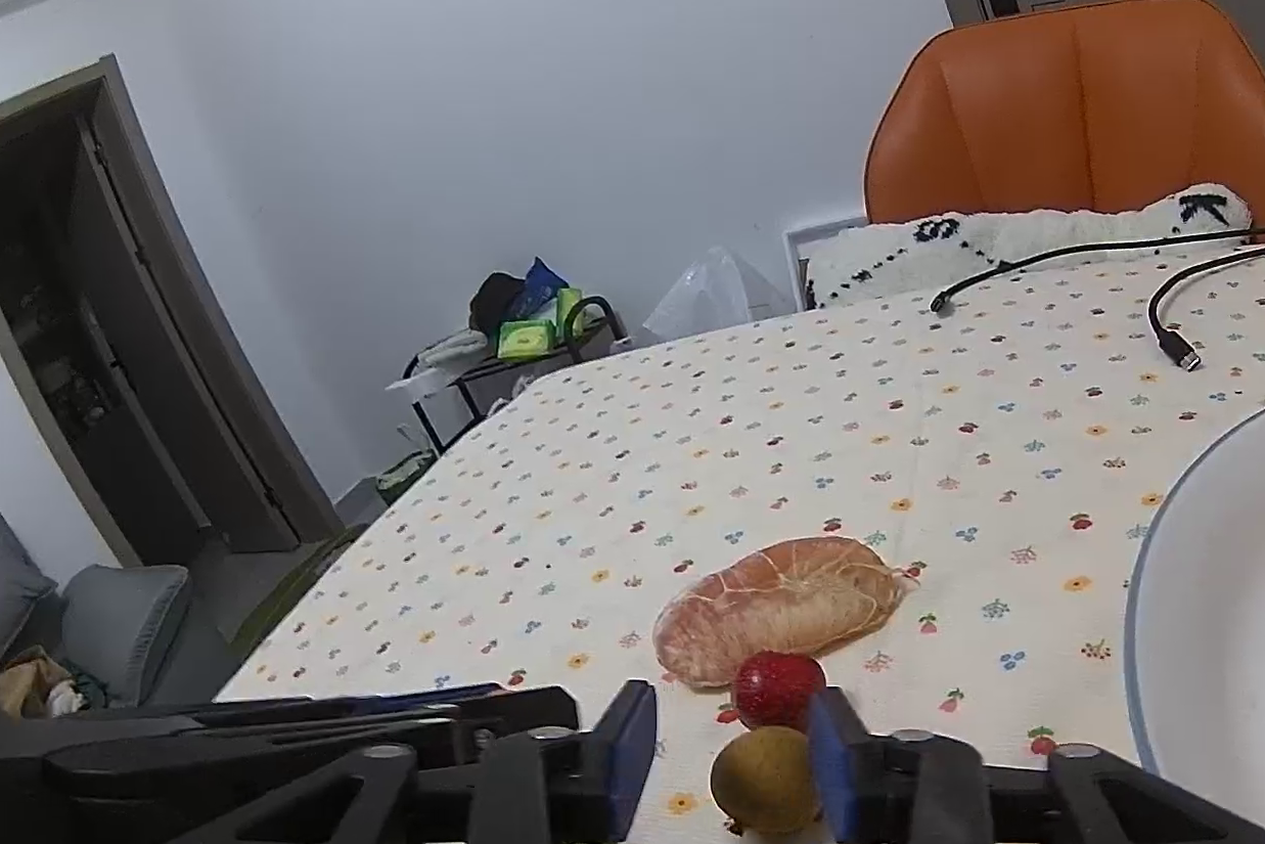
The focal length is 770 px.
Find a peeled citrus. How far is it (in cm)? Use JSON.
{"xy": [779, 611], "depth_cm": 22.3}
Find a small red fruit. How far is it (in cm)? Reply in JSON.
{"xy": [776, 689], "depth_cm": 18.6}
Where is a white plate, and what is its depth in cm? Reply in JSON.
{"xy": [1147, 580], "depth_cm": 14.5}
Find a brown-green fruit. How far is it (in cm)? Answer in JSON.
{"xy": [768, 780], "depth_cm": 14.7}
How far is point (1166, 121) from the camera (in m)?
0.59
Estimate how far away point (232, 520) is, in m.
2.74
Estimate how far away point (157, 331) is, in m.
2.19
